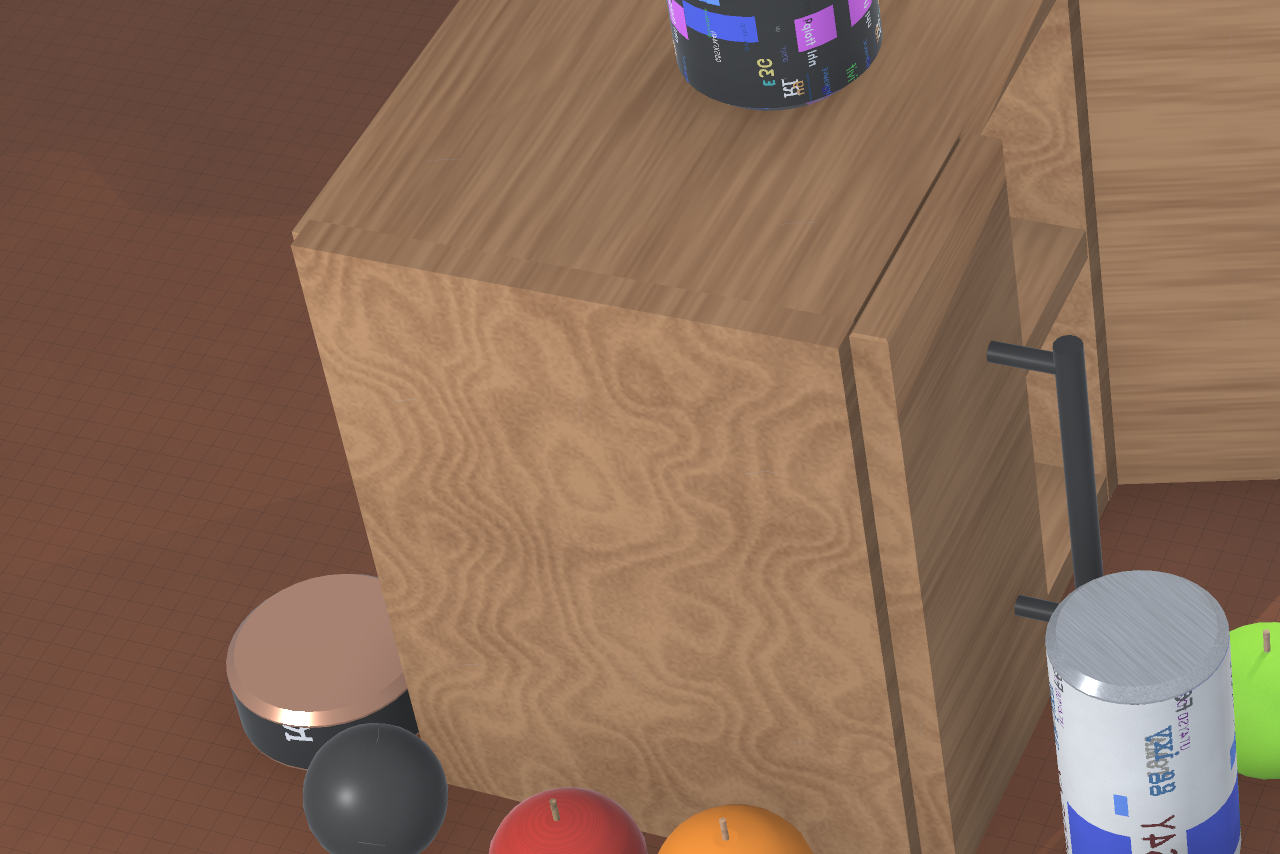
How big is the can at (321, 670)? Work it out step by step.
Actual size ≈ 6.8 cm
Edges: (233, 694), (397, 650)
Size in pixels = √((397 - 233)² + (694 - 650)²) = 170 px
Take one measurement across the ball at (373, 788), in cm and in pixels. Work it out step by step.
Actual size ≈ 5.6 cm
Edges: (303, 788), (447, 788)
Size in pixels = 447 - 303 = 144 px
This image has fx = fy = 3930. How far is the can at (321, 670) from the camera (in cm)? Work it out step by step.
Depth = focal length × actual size / size in pixels = 3930 × 6.8 / 170 = 157.2 cm
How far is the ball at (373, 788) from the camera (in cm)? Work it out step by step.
Depth = focal length × actual size / size in pixels = 3930 × 5.6 / 144 = 152.8 cm
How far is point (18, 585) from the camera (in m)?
1.69
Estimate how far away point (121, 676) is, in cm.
164.5
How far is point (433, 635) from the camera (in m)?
1.51
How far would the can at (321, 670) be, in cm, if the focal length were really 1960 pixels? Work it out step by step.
Depth = focal length × actual size / size in pixels = 1960 × 6.8 / 170 = 78.4 cm
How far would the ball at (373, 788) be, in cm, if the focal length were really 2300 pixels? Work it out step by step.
Depth = focal length × actual size / size in pixels = 2300 × 5.6 / 144 = 89.4 cm
